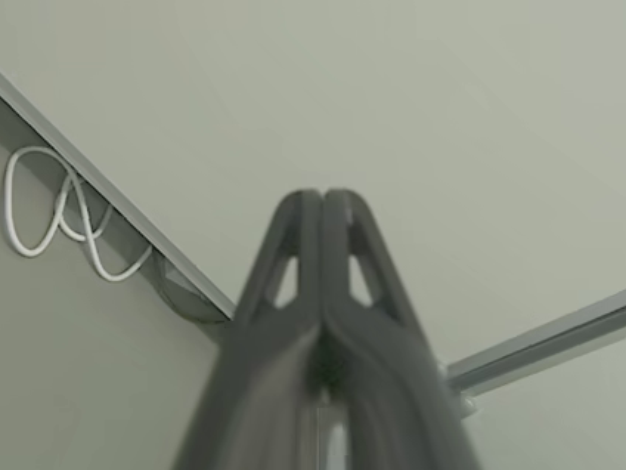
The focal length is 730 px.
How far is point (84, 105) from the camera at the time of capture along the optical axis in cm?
76.9

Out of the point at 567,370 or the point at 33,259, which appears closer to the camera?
the point at 33,259

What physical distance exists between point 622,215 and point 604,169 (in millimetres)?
69

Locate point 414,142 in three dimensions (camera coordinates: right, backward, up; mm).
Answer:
(110, -767, 101)

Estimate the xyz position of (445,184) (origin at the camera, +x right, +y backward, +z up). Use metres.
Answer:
(0.149, -0.797, 0.058)

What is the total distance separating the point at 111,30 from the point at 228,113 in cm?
14.3

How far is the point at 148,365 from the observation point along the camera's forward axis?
0.873 meters

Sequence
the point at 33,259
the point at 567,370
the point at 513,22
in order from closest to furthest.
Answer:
the point at 513,22 < the point at 33,259 < the point at 567,370

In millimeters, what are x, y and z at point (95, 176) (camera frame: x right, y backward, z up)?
(-243, -819, 68)

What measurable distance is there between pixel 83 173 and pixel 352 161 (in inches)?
11.90

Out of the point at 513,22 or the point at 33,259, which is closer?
the point at 513,22

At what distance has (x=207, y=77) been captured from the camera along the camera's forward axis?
0.738 meters

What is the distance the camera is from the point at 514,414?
1.019m

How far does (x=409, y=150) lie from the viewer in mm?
772

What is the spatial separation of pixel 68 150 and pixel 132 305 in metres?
0.209

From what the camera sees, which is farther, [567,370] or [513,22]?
[567,370]

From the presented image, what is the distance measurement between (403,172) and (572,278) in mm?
255

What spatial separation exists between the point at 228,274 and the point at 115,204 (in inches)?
6.25

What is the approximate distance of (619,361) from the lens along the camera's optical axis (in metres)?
0.943

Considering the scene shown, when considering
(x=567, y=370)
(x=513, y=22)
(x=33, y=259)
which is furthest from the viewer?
(x=567, y=370)

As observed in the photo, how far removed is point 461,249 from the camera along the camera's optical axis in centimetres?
85.1

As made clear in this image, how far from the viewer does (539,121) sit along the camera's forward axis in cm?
74.0

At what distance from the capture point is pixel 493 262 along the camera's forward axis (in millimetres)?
858
